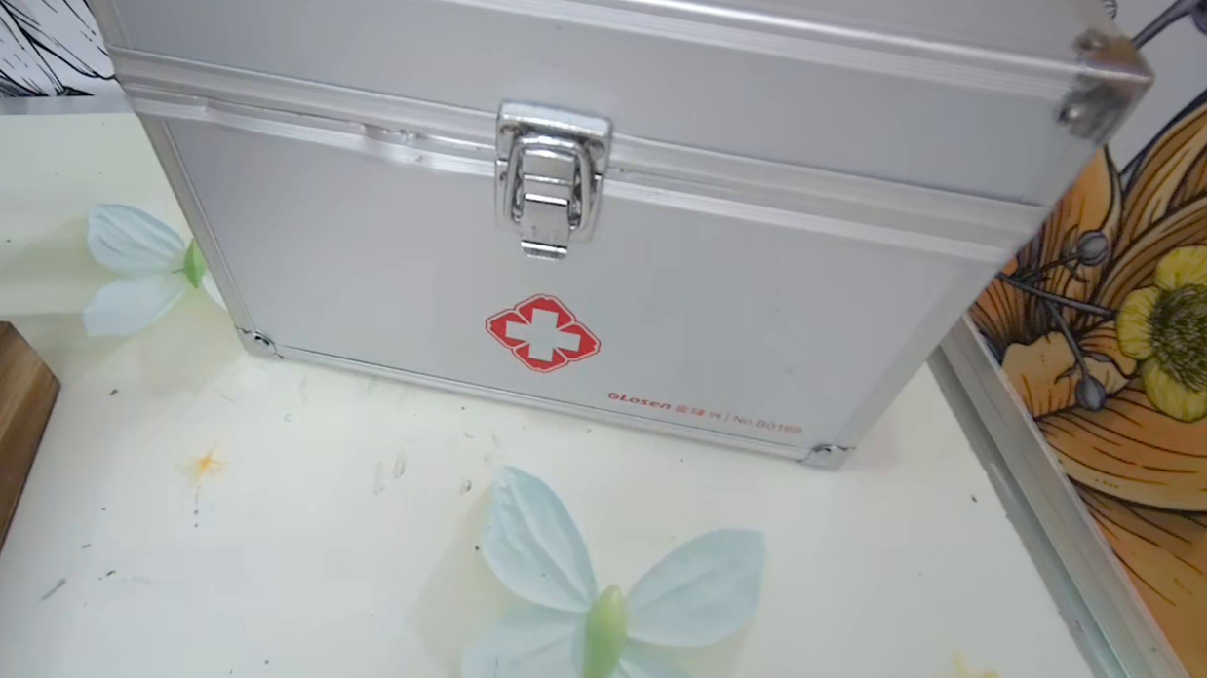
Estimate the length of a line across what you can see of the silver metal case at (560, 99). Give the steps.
Real size: about 24.6 cm
Edges: (107, 41), (1079, 167)
Size in the image = sqrt((1079 - 107)^2 + (167 - 41)^2) = 980 px
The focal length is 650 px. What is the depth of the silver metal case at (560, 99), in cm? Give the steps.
Depth = focal length * real size / size in the image = 650 * 24.6 / 980 = 16.3 cm
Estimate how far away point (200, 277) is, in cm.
30.8
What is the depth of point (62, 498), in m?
0.242
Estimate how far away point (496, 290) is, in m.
0.223
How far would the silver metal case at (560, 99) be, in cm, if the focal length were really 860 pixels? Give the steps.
Depth = focal length * real size / size in the image = 860 * 24.6 / 980 = 21.6 cm
